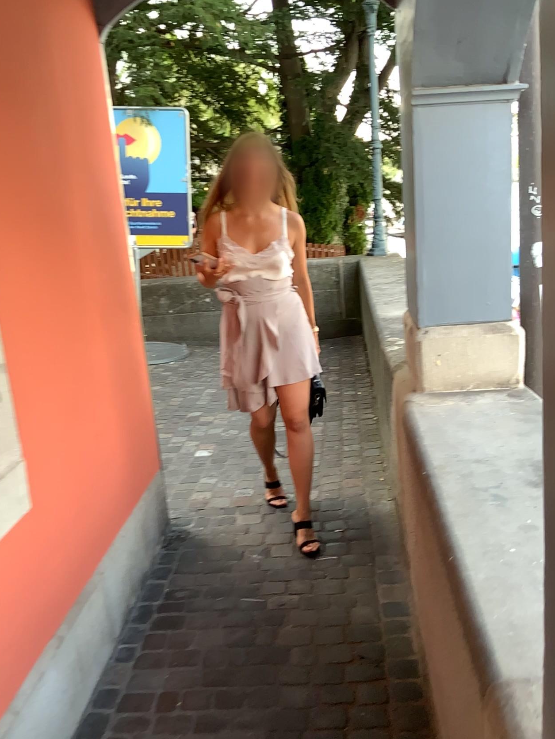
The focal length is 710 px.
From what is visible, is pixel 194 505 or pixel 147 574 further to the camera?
pixel 194 505

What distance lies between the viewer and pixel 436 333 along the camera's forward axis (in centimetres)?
234

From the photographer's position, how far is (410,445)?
205 centimetres

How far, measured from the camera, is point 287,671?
6.98 ft

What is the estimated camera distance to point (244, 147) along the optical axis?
2.58m

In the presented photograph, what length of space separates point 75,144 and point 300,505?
1.54 metres

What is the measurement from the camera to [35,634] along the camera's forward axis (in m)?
1.83

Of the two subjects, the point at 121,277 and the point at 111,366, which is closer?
the point at 111,366

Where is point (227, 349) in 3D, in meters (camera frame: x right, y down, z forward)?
(-0.20, -0.08, 2.85)

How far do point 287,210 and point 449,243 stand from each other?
78cm

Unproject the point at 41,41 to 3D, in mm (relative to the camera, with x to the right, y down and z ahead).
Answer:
(-697, -971, 2094)

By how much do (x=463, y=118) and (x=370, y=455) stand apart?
2.04 meters

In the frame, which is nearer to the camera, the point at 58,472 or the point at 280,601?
the point at 58,472

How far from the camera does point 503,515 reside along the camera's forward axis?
1.49 m

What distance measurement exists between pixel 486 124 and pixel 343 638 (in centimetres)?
167

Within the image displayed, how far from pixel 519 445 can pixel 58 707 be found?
1.41 metres

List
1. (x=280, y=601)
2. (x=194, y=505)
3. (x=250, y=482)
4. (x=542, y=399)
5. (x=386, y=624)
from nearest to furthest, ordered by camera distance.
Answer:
(x=542, y=399), (x=386, y=624), (x=280, y=601), (x=194, y=505), (x=250, y=482)

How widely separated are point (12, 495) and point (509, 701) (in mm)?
1270

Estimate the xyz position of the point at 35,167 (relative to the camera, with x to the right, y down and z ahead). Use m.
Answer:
(-0.68, -0.57, 2.00)

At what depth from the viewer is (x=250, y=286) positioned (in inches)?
108

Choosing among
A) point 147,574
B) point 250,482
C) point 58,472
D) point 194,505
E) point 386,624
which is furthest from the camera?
point 250,482

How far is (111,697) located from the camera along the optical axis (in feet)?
6.86

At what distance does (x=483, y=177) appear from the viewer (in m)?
2.20
